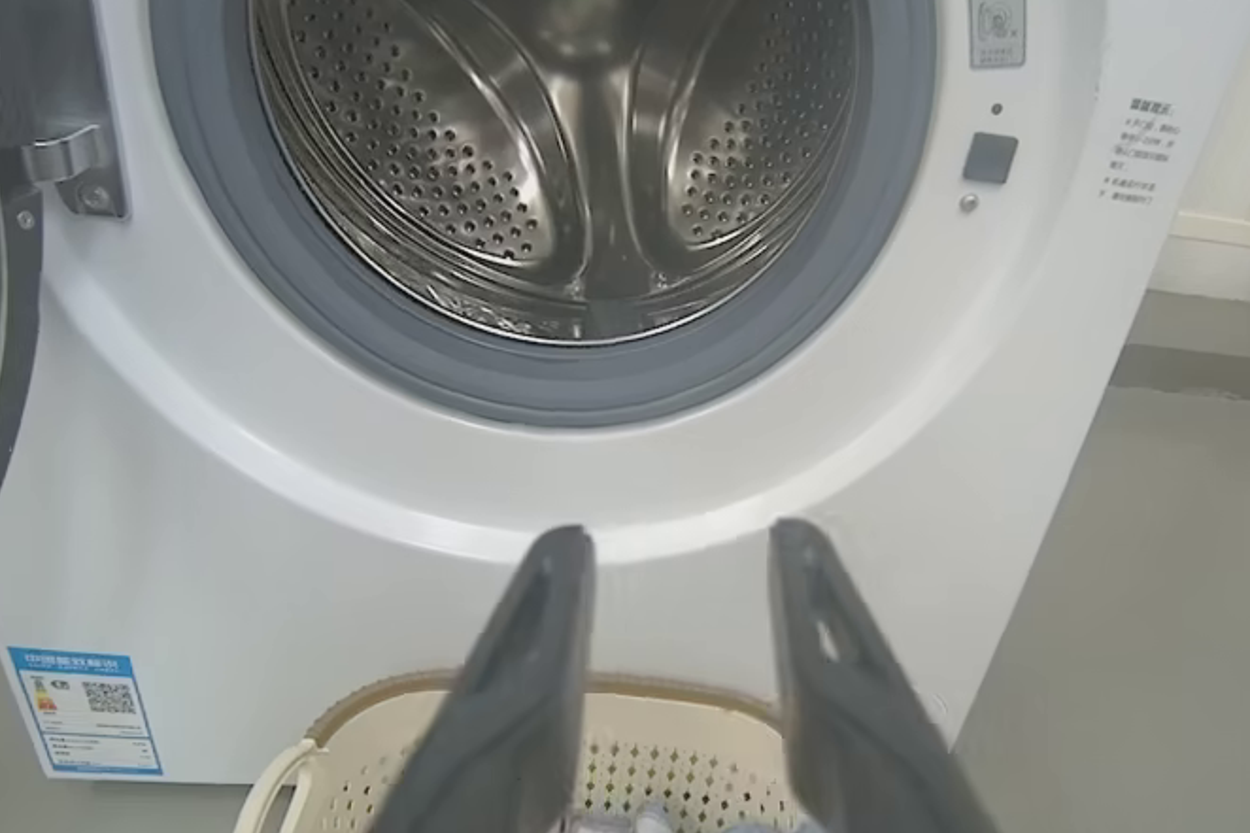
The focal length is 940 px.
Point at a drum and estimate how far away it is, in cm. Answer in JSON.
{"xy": [574, 104], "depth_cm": 44.4}
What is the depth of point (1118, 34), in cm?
38.7
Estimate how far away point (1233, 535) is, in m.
1.001
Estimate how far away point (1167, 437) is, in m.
1.180
